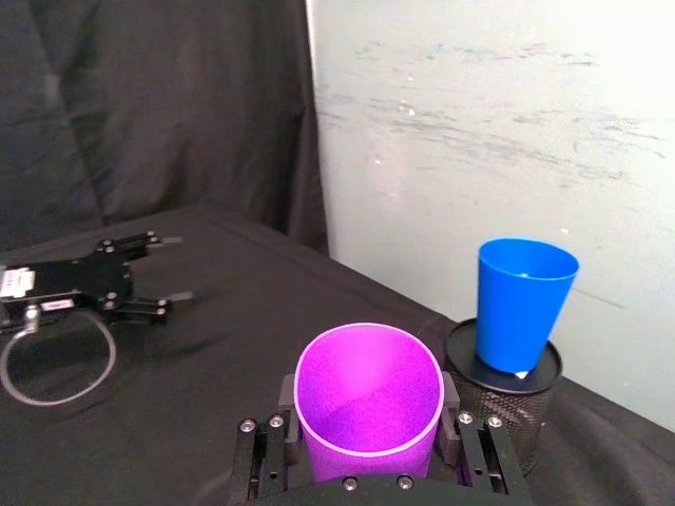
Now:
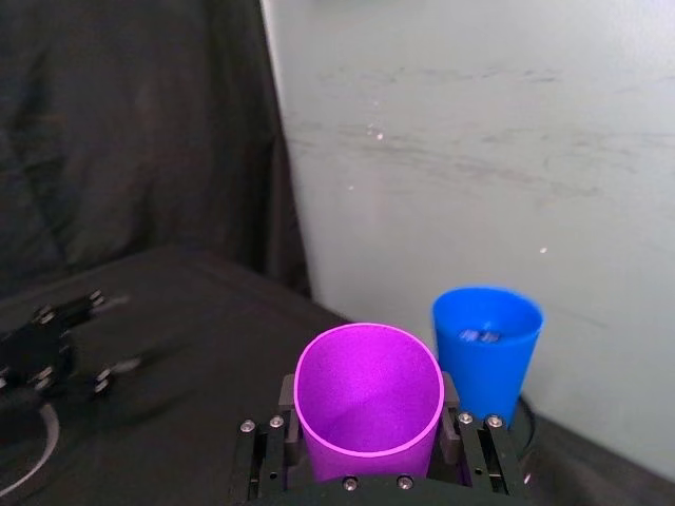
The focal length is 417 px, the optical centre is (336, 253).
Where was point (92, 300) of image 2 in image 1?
[149, 237]
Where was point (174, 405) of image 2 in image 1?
[215, 343]
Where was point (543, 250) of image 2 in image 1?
[565, 230]
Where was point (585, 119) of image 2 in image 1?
[619, 104]
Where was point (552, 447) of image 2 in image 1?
[566, 398]
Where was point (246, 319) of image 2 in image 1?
[278, 275]
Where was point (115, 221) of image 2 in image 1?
[150, 177]
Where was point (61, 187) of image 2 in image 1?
[104, 139]
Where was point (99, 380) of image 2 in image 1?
[160, 305]
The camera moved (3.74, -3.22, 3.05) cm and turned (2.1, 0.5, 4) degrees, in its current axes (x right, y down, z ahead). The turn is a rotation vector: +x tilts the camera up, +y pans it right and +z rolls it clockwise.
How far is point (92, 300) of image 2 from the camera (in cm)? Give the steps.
Match in image 1: (149, 237)
Lens distortion: small
Without the rotation = (149, 237) rotated by (-2.1, -0.5, -4) degrees = (145, 266)
Parallax in x = 145 - 92 = 53 px
Pixels from centre = 145 - 336 = -191 px
Depth = (focal length * move right - pixels from centre * move ahead) / parallax = (417 * 3.74 - (-191) * 3.05) / 53 = (1559.58 - (-582.55)) / 53 = 2142.13 / 53 = 40.4 cm
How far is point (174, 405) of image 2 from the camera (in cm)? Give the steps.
Match in image 1: (215, 343)
Lens distortion: small
Without the rotation = (215, 343) rotated by (-2.1, -0.5, -4) degrees = (217, 368)
Parallax in x = 217 - 174 = 43 px
Pixels from centre = 217 - 336 = -119 px
Depth = (focal length * move right - pixels from centre * move ahead) / parallax = (417 * 3.74 - (-119) * 3.05) / 43 = (1559.58 - (-362.95)) / 43 = 1922.53 / 43 = 44.7 cm
